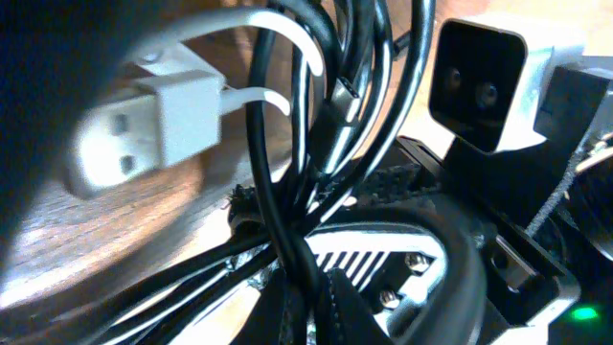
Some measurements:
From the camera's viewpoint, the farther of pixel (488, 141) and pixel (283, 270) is pixel (488, 141).
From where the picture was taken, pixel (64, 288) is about 7.9 centimeters away.
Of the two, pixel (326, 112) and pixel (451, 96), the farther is pixel (451, 96).
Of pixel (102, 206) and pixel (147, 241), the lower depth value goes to pixel (102, 206).
